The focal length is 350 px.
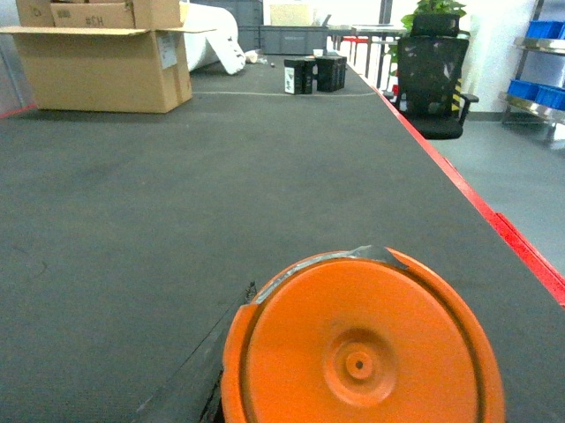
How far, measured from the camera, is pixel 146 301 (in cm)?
41.3

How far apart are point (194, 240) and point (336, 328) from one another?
48.2cm

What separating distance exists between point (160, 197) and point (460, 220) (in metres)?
0.525

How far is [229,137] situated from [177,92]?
1.409 ft

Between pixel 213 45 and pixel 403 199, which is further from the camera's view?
pixel 213 45

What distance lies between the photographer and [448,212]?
2.007 ft

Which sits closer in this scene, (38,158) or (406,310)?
(406,310)

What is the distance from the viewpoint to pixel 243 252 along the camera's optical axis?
50.1 cm

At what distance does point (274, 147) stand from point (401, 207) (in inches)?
15.50

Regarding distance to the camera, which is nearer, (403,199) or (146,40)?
(403,199)

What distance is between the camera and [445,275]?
0.462 meters

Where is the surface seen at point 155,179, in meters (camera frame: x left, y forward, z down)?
(0.269, 0.716, -0.082)

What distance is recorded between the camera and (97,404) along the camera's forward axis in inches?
12.21

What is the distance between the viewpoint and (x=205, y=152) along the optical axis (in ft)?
2.811

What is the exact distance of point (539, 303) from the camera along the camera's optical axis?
16.48 inches

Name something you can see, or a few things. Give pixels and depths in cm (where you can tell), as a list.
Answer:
- blue crates (540,93)
- orange cap (362,348): 6.7 cm

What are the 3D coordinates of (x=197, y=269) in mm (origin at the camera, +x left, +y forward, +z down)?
(120, 467, 65)

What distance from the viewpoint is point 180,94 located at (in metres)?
1.275
